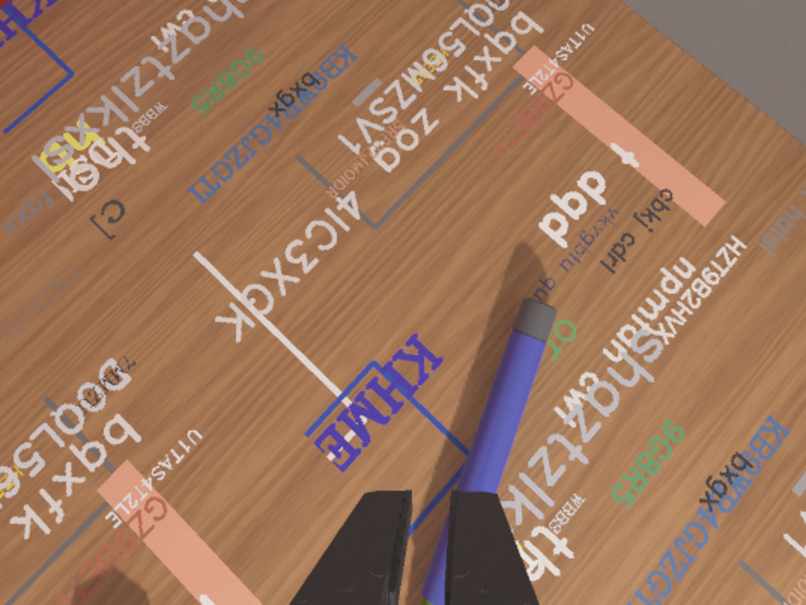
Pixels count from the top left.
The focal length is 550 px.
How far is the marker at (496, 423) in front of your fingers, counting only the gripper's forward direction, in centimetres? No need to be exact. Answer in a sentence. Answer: The fingertips would draw even with the marker at (496, 423) after a forward move of 9 centimetres.
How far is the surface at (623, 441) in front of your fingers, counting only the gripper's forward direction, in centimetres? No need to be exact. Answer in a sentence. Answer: The fingertips would draw even with the surface at (623, 441) after a forward move of 10 centimetres.
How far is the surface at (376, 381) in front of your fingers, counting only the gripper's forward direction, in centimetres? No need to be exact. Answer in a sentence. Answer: The fingertips would draw even with the surface at (376, 381) after a forward move of 10 centimetres.
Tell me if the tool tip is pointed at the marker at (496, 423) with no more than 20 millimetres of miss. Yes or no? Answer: no
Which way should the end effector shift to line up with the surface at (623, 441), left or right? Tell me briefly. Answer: The surface at (623, 441) is positioned to the gripper's right.
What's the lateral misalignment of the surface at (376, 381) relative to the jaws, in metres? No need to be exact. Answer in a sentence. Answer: The off-center distance of the surface at (376, 381) from the gripper centerline is 0.03 metres left.
